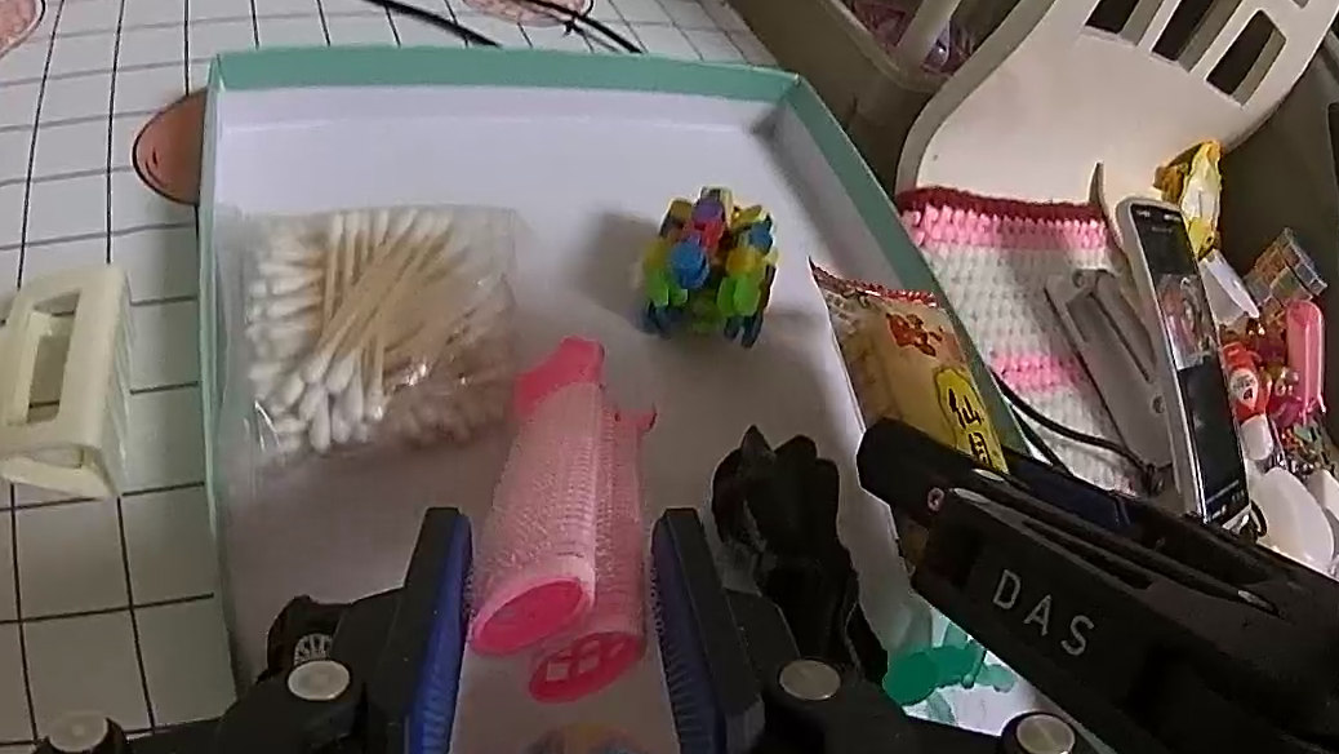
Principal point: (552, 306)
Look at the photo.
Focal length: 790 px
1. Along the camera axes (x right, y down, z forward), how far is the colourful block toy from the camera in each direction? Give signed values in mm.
[46, -18, 227]
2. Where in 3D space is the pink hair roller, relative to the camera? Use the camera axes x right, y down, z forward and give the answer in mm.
[2, 27, 116]
